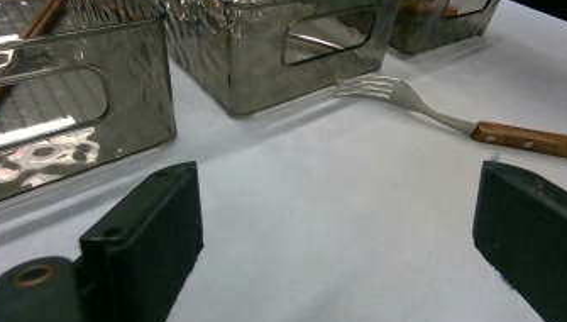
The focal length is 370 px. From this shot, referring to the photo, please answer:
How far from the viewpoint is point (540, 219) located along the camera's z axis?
71 mm

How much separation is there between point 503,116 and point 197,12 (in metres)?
0.242

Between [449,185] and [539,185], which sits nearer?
[539,185]

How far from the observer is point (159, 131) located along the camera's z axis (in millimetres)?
216

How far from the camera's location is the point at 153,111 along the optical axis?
0.204 meters

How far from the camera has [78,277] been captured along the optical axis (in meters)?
0.066

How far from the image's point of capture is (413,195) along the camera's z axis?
211 mm

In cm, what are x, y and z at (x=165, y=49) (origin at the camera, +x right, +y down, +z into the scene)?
(-5.9, -5.6, 18.8)

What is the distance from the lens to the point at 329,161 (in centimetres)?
22.6

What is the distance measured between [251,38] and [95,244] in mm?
169

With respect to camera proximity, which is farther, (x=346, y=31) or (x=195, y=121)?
(x=346, y=31)

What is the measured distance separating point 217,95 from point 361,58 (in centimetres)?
11.7

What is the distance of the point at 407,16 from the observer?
1.026 ft

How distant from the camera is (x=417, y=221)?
0.645ft

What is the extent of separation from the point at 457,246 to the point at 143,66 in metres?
0.183

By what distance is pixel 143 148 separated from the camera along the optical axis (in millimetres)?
214

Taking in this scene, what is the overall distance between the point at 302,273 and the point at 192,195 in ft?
0.306

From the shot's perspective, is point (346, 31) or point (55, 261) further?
point (346, 31)

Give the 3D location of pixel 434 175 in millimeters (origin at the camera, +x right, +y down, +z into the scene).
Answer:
(95, 9, 225)

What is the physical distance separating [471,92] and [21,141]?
0.312 metres

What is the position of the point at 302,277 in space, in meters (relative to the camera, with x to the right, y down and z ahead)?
(0.009, 0.053, 0.168)

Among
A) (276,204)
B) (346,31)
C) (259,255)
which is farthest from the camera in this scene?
(346,31)

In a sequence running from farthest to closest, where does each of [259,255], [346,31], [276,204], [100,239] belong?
1. [346,31]
2. [276,204]
3. [259,255]
4. [100,239]
